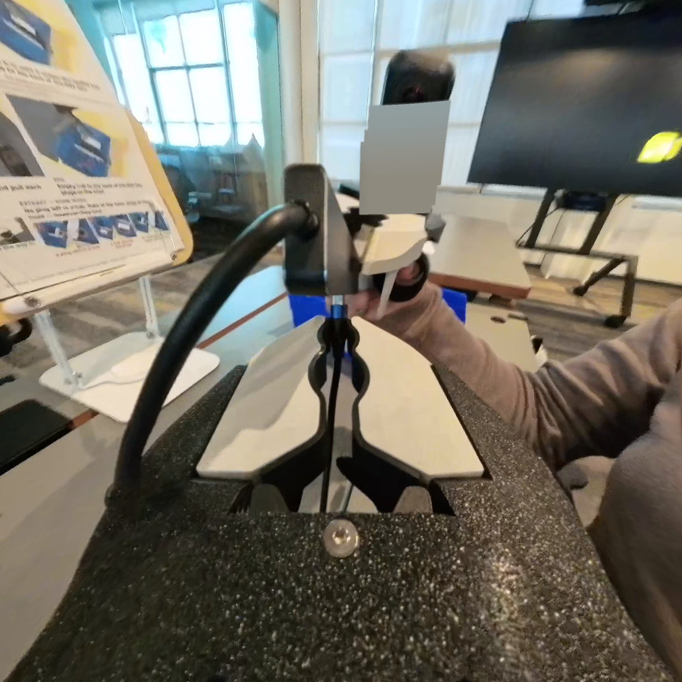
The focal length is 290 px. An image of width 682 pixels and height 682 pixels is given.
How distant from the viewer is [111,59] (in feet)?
12.865

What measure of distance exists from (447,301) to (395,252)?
468mm

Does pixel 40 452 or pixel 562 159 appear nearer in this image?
pixel 40 452

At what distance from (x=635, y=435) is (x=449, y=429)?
1.127ft

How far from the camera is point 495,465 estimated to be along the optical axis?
64 mm

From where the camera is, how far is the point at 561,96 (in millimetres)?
1942

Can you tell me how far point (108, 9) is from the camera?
3.652 meters

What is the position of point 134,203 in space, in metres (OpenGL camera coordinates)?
(-0.302, 0.202, -0.420)

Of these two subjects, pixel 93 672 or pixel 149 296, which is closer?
pixel 93 672

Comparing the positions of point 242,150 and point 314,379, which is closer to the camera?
point 314,379

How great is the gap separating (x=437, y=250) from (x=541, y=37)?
82.95 inches

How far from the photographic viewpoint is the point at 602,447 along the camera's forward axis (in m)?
0.298

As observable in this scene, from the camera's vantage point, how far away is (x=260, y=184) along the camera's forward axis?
3.924 metres

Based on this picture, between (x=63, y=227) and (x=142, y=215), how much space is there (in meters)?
0.109

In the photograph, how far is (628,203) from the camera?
115.05 inches

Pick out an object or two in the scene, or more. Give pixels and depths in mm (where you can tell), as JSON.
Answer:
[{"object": "large dark screen", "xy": [590, 103], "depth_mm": 1914}, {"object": "hub", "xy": [313, 228], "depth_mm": 76}, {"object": "thin black USB cable", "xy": [332, 406]}, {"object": "blue plug", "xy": [336, 310], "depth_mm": 124}, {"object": "white stand", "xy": [128, 378], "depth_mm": 439}]

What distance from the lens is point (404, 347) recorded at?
10.3 centimetres

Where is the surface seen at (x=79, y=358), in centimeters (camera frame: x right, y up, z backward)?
(-43.9, -3.0, -48.0)
